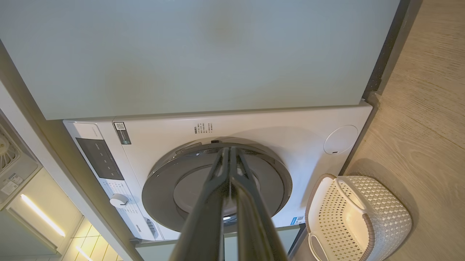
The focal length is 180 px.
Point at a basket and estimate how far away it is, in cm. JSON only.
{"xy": [368, 226], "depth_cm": 37.5}
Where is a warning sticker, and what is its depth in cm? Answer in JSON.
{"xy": [298, 220], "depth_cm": 78.6}
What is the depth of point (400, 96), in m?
0.436
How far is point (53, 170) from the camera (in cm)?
42.3
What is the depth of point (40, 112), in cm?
37.5
